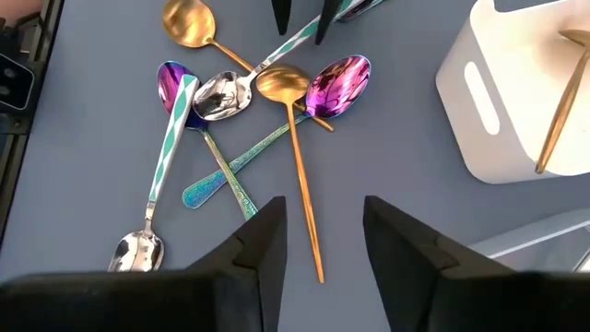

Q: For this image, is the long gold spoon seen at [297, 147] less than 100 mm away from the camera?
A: Nope
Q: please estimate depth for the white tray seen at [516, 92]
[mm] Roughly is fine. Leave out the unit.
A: 281
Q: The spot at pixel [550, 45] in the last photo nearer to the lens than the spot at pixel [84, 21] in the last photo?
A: Yep
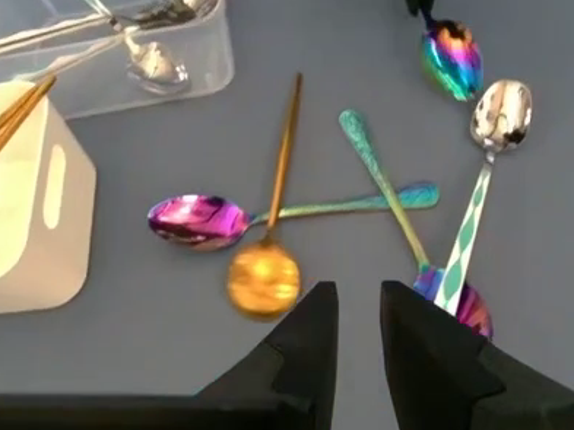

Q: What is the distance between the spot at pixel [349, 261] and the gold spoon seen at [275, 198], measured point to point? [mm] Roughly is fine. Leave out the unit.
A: 71
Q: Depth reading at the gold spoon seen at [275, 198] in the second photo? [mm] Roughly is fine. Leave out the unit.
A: 348
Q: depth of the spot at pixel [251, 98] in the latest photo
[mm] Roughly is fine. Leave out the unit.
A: 392
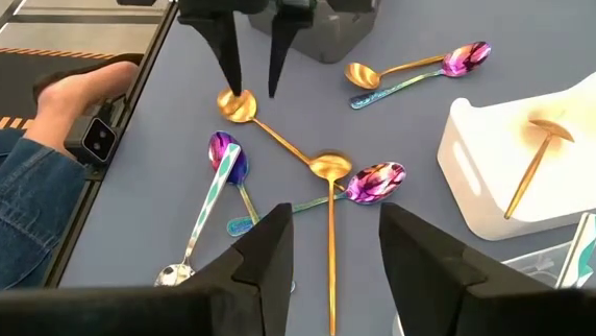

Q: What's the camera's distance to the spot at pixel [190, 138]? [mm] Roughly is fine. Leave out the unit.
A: 448
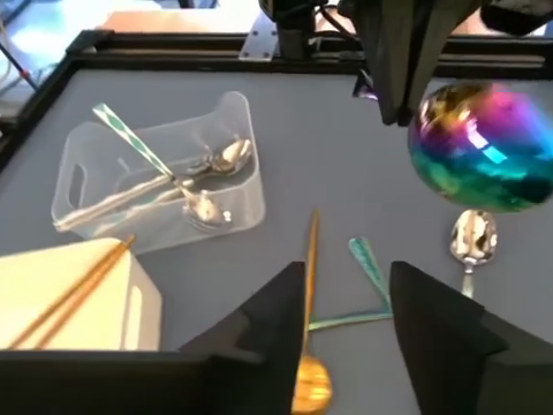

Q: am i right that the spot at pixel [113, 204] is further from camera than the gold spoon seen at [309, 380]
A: Yep
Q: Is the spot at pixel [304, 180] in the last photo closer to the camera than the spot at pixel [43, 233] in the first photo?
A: Nope
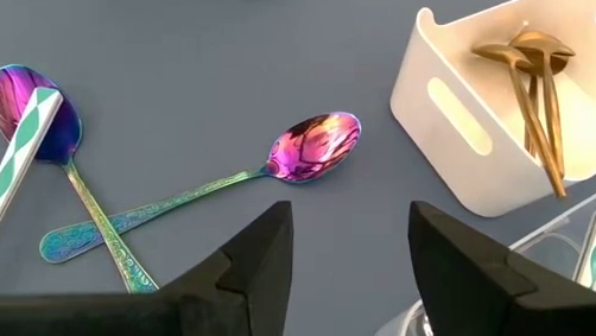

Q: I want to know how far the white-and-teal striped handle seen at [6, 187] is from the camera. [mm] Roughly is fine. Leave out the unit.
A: 222
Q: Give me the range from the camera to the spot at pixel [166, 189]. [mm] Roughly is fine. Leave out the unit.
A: 253
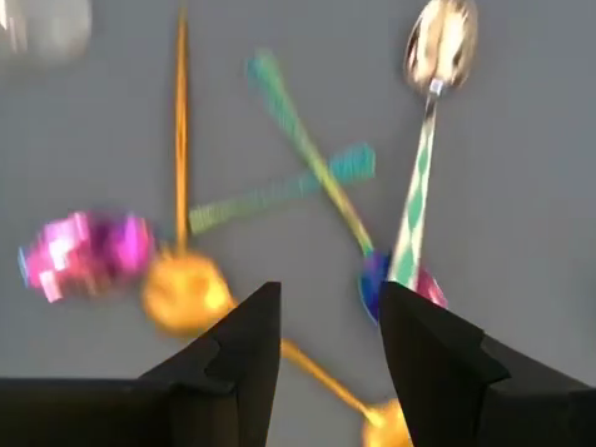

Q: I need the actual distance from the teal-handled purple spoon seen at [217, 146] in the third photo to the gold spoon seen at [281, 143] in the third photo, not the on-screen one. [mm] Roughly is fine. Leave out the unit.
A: 79
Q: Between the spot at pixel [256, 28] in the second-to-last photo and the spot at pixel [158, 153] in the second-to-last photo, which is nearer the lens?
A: spot at pixel [158, 153] in the second-to-last photo
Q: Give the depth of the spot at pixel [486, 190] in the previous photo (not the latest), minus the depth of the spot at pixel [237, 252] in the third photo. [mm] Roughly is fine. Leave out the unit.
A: 175
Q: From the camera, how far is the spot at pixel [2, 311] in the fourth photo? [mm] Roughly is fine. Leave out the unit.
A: 381
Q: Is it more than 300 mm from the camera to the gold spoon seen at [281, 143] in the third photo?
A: Yep
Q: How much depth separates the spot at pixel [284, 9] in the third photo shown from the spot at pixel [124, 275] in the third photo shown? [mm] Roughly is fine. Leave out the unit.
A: 116
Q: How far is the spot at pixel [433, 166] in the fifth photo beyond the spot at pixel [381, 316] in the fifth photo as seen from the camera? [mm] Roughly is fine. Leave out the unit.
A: 53
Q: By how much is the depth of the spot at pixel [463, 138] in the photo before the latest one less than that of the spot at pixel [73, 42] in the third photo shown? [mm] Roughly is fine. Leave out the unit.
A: 1549
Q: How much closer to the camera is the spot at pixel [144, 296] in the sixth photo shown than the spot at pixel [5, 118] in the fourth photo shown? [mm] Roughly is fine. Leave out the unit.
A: 306
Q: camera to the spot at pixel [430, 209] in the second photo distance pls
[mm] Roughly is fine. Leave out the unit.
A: 337
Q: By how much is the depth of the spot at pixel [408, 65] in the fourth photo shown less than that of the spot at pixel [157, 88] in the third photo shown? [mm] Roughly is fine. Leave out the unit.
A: 314
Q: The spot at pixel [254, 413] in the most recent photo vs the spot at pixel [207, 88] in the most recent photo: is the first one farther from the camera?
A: Nope
